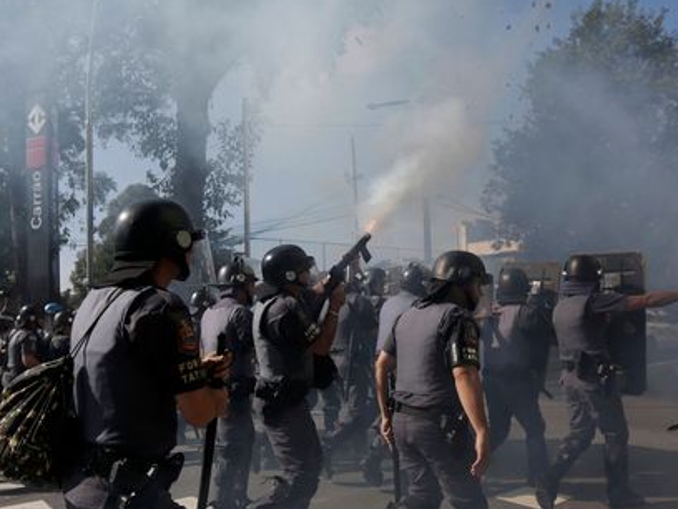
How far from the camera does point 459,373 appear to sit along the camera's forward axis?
3.21m

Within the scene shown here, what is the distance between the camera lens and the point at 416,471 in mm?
3411

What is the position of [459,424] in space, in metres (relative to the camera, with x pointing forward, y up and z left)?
(3.34, -0.83, -0.59)

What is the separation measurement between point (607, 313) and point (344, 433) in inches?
100

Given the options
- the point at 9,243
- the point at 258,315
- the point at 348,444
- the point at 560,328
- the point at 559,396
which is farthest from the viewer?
the point at 9,243

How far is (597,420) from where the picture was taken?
4706 mm

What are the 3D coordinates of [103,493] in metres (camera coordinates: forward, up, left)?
(2.20, -0.73, 0.71)

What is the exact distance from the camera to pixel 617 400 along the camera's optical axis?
471cm

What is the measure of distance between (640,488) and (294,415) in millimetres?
2924

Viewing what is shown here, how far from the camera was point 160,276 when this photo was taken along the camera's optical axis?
247cm

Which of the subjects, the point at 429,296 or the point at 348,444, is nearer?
the point at 429,296

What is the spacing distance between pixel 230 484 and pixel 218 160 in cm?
1528

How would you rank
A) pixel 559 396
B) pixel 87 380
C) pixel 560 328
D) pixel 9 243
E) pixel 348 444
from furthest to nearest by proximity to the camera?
1. pixel 9 243
2. pixel 559 396
3. pixel 348 444
4. pixel 560 328
5. pixel 87 380

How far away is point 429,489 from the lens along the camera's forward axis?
3349mm

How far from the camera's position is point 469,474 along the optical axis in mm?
3311

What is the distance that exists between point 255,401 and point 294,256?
0.90 m

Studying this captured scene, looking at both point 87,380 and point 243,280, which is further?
point 243,280

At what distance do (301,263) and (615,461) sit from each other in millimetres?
2548

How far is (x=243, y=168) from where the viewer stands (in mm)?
19459

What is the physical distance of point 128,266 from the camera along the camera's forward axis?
7.98 ft

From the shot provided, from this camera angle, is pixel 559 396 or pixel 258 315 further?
pixel 559 396

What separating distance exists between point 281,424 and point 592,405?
7.24 feet

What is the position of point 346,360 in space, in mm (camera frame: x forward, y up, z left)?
(6954, -1051, -82)
